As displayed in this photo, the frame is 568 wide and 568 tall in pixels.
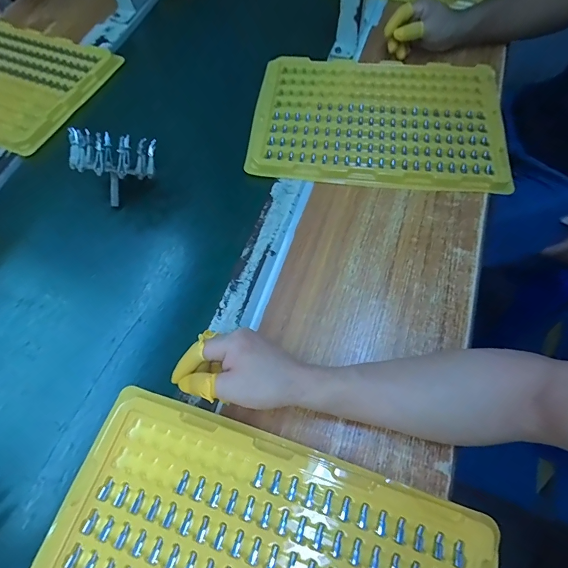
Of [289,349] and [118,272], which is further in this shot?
[118,272]

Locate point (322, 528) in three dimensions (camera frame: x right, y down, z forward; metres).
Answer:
(0.035, 0.217, 0.326)

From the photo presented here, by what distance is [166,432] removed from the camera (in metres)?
0.37

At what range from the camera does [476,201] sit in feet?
1.68

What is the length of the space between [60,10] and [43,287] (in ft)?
2.51

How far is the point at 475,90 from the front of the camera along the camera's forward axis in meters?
0.61

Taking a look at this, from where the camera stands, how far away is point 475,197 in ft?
1.68

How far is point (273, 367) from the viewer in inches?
13.80

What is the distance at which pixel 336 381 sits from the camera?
355mm

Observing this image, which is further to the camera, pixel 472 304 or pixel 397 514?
pixel 472 304

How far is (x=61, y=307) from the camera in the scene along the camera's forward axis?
472 mm

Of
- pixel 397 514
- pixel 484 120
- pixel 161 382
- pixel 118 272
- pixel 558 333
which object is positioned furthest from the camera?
pixel 558 333

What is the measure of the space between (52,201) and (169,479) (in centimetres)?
43.5

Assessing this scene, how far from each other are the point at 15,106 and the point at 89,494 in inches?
25.76

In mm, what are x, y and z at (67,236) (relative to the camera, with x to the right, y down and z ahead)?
(-307, -67, 520)

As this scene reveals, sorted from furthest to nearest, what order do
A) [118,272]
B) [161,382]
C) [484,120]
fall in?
[484,120] > [118,272] > [161,382]

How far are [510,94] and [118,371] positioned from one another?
2.954ft

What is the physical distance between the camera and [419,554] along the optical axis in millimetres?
314

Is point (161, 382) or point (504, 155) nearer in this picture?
point (161, 382)

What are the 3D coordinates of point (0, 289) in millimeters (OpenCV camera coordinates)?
(-377, 7, 488)

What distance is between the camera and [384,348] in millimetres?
424

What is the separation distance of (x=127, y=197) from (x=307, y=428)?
0.41 meters

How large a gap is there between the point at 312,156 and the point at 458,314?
0.989 feet
